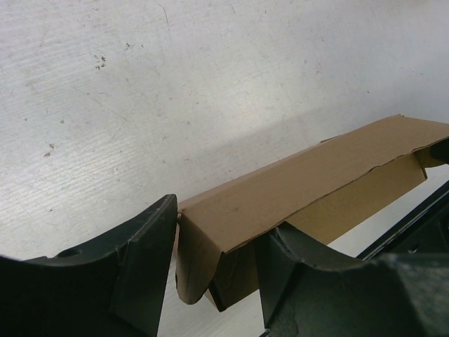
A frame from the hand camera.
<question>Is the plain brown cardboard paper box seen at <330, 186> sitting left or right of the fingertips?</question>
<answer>Confirmed: right.</answer>
